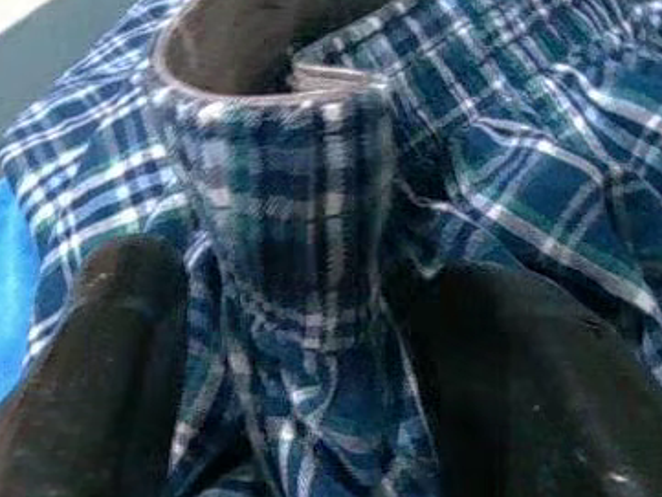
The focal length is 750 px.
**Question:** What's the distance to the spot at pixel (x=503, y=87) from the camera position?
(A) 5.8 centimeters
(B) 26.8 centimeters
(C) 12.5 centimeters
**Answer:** (C) 12.5 centimeters

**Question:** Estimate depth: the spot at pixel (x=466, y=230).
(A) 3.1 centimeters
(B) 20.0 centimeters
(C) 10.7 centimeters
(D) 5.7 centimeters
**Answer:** (C) 10.7 centimeters

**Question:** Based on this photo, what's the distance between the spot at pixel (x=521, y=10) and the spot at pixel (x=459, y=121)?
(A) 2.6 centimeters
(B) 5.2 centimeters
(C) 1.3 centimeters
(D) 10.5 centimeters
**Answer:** (A) 2.6 centimeters

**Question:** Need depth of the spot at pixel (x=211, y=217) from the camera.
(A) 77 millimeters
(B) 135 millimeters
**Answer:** (A) 77 millimeters

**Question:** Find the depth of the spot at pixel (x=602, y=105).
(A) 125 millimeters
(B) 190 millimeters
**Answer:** (A) 125 millimeters

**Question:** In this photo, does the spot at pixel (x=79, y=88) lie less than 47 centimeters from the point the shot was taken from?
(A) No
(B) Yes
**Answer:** (B) Yes

